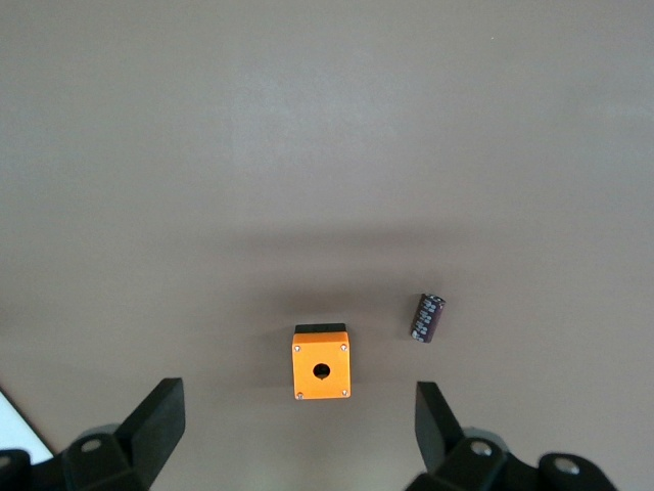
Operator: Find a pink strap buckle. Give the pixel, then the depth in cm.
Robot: I don't see a pink strap buckle.
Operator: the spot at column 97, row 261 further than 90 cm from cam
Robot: no
